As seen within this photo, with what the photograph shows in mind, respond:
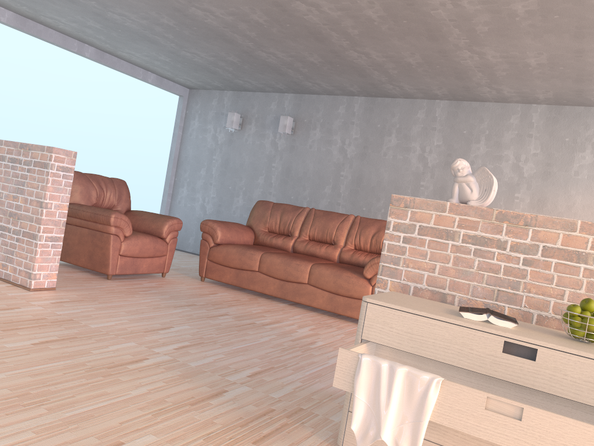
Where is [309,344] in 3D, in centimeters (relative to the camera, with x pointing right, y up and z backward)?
(9, -84, -359)

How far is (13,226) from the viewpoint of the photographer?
12.7 ft

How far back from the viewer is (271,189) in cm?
711

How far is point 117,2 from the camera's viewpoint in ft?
15.2

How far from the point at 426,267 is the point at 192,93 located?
6.35 metres

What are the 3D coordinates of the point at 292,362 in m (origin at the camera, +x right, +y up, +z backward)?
(-0.03, -0.84, -3.10)

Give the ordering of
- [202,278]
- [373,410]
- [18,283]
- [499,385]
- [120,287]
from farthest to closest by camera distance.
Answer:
[202,278]
[120,287]
[18,283]
[499,385]
[373,410]

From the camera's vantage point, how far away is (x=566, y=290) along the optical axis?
2.08 meters

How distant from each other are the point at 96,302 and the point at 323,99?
4.19 meters

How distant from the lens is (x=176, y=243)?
5301mm

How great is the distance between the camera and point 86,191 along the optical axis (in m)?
5.03

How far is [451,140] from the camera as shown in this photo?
5.96 m

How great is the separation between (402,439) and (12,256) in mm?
3327

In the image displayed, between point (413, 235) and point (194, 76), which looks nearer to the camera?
point (413, 235)

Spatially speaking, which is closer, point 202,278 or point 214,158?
point 202,278

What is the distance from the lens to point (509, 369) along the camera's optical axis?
1.74m

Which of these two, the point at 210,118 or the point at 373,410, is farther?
the point at 210,118

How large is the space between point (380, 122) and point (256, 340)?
382cm

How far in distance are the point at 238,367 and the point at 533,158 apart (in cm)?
420

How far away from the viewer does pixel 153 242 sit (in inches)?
197

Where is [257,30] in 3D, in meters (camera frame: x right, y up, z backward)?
(-0.36, 1.77, -4.72)

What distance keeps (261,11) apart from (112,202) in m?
2.47

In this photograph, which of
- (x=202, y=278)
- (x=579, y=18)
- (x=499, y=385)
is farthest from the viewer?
(x=202, y=278)
